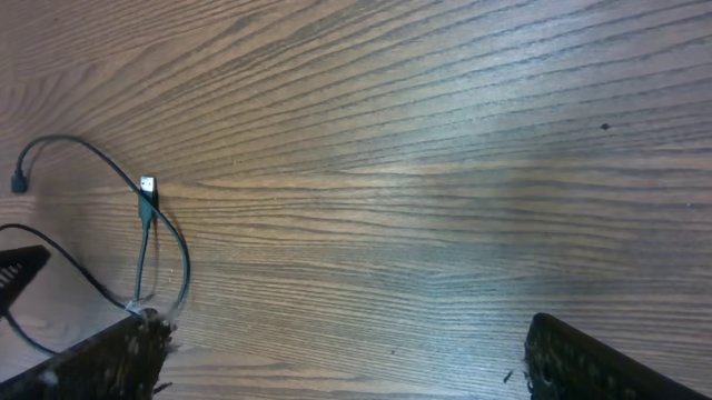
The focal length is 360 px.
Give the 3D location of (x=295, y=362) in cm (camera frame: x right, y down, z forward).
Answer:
(-4.9, 14.1, 30.7)

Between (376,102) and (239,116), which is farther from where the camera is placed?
(239,116)

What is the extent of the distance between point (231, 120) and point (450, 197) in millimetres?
178

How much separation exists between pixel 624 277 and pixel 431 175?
0.12 metres

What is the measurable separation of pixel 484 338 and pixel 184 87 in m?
0.30

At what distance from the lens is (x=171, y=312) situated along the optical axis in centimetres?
35.8

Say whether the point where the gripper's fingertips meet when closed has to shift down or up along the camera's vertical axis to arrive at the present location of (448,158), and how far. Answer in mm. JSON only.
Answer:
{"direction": "up", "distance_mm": 60}

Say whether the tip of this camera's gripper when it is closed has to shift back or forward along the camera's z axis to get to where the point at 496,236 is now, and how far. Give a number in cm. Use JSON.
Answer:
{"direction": "forward", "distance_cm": 12.8}

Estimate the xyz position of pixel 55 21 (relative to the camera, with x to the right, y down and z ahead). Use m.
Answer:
(-0.290, -0.172, 0.348)

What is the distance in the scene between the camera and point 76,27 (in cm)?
33.8

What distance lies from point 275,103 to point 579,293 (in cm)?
23.6

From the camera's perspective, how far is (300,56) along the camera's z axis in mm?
253

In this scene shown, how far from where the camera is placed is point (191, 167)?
312mm

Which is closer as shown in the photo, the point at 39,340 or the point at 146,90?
the point at 146,90

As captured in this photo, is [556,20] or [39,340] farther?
[39,340]

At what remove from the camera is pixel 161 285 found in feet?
1.17

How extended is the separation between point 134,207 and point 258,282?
156 mm

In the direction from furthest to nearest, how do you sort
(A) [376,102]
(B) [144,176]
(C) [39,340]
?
(C) [39,340] → (B) [144,176] → (A) [376,102]

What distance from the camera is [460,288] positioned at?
0.24 m

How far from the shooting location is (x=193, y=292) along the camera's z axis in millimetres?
341

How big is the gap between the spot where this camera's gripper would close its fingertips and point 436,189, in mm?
154

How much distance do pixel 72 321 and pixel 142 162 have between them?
0.25 metres

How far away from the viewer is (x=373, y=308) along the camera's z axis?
0.876 feet

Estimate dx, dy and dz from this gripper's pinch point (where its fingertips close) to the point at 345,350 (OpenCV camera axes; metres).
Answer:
(-0.006, 0.086, 0.189)

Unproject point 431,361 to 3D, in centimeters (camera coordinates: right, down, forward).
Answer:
(5.6, 11.7, 25.7)

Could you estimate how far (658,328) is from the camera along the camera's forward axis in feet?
0.65

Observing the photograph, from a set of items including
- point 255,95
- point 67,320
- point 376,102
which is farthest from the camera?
point 67,320
